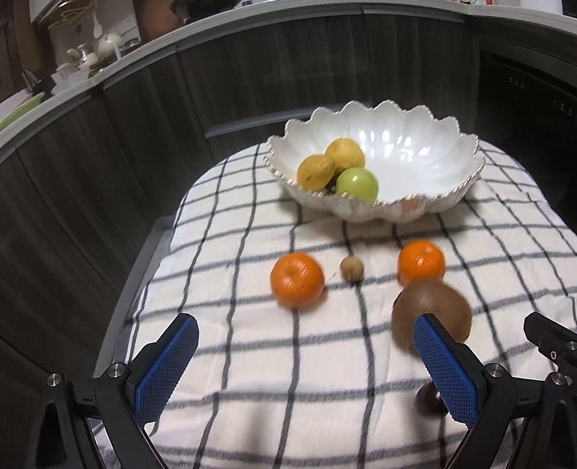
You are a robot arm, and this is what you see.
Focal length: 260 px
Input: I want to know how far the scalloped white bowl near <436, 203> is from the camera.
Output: 22.3 centimetres from the camera.
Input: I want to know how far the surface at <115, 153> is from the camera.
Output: 85.1 centimetres from the camera.
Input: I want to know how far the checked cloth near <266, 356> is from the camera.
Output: 19.9 centimetres from the camera.
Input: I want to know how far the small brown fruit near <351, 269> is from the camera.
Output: 23.1 centimetres from the camera.
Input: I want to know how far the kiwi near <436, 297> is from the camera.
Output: 15.6 centimetres from the camera.
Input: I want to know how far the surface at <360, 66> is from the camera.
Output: 68.1 centimetres from the camera.
